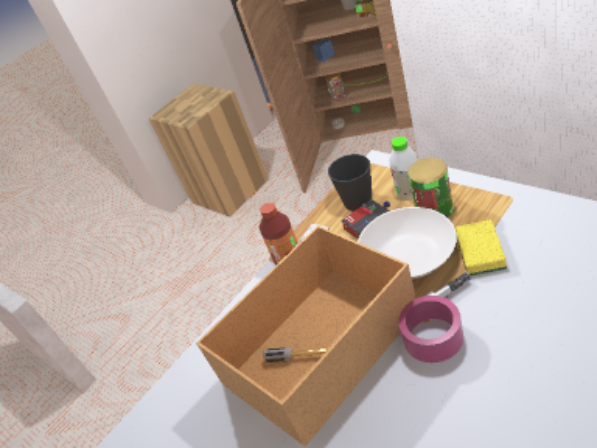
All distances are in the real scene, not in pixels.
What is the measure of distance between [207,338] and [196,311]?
137.1 cm

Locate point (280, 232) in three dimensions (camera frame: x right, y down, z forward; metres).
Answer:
(-0.033, 0.016, 1.155)

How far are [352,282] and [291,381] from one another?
8.90 inches

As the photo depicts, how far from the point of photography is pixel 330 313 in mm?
1095

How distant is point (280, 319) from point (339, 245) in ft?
0.565

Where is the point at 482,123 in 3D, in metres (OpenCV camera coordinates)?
(0.431, -0.234, 1.416)

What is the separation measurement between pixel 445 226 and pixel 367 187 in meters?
0.192

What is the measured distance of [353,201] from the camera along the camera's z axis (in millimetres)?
1258

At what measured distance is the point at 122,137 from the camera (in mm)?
2605

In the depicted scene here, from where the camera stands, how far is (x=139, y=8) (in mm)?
2440

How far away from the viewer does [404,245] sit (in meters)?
1.166

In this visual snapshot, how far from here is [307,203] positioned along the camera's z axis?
262.1cm

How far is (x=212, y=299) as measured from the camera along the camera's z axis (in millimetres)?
2350

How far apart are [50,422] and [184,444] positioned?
4.483 feet

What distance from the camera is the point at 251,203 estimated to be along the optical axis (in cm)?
272.9

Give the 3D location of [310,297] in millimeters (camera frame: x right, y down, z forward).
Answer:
(22, 138, 1136)

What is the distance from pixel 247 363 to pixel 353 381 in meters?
0.202

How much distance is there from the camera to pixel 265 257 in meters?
2.442
